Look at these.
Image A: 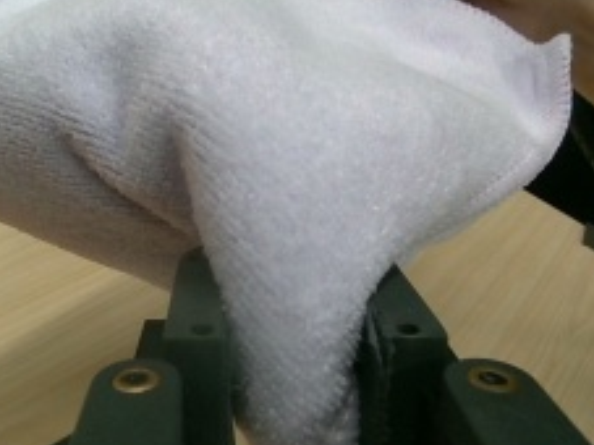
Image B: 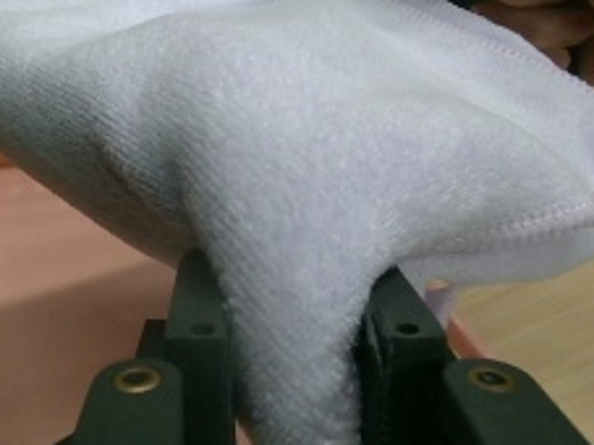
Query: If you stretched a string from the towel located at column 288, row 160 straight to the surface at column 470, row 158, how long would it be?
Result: 38 mm.
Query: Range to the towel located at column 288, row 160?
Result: 93 mm.
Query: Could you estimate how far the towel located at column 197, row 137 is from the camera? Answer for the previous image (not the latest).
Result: 88 mm.
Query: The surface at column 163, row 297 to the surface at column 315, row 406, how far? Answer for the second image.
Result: 233 mm.
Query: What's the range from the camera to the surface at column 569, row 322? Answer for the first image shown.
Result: 462 mm.
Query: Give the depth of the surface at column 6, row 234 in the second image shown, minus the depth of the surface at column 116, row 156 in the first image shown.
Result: 209 mm.
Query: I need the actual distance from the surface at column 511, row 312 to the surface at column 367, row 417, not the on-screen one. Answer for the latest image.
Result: 350 mm.
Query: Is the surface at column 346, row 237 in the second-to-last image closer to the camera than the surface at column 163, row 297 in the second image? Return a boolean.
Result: True
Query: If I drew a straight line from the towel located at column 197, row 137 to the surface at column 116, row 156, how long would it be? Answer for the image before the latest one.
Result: 16 mm.
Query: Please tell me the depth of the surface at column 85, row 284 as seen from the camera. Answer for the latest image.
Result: 297 mm.
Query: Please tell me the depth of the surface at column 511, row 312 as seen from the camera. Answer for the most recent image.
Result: 407 mm.
